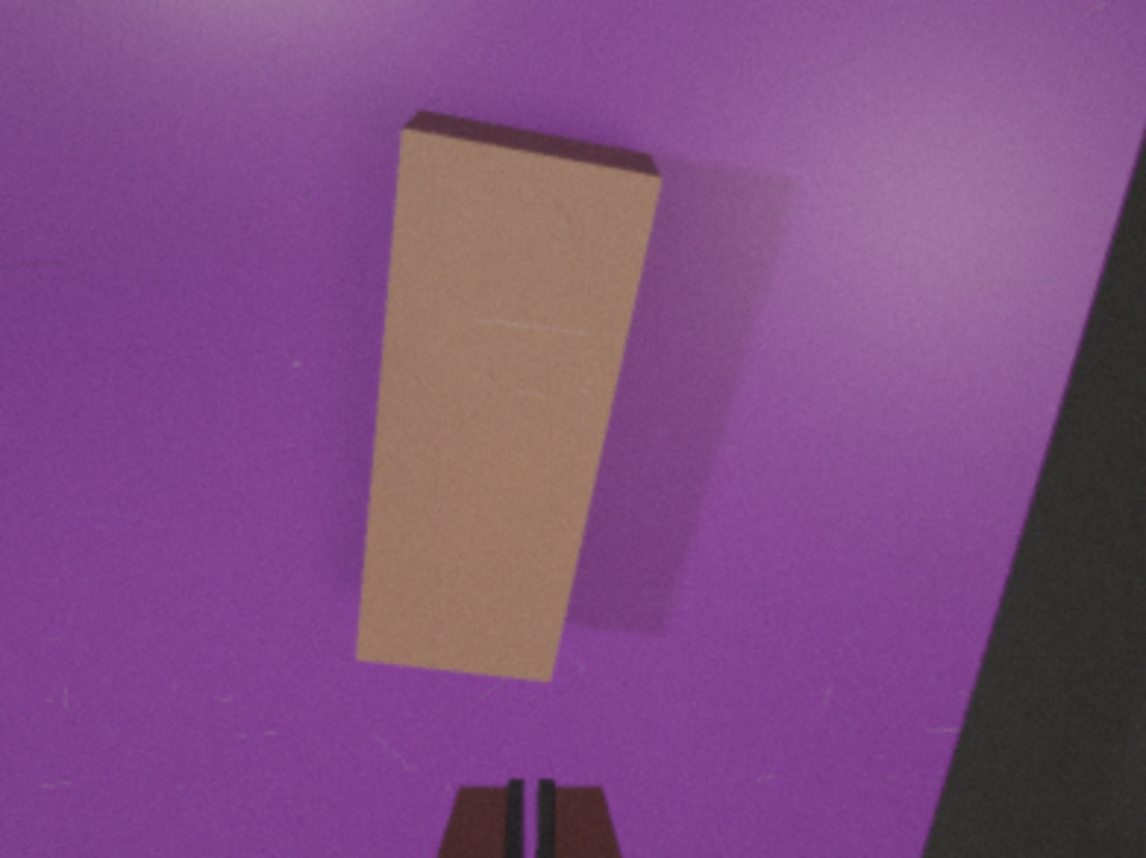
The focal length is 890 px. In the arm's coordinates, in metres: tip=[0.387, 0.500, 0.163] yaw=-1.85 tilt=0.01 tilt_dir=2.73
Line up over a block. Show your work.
Block: at (495, 389)
Going straight down, the gripper lands at: (538, 481)
Gap right in the image ≈ -0.007 m
Gap up in the image ≈ 0.016 m
Image right, in the arm's axes = (cos(yaw), sin(yaw)) = (cos(-1.85), sin(-1.85)) = (-0.276, -0.961)
Image up, in the arm's axes = (-sin(yaw), cos(yaw)) = (0.961, -0.276)
Move = gap right × image right + gap up × image up = -0.007 × (-0.276, -0.961) + 0.016 × (0.961, -0.276) = (0.017, 0.002) m
New position = tip + move = (0.387, 0.500) + (0.017, 0.002) = (0.404, 0.502) m
Length of the move = √(0.017² + 0.002²) = 0.017 m
Lined up already (within 0.02 m)? 0.017 < 0.02, so yes
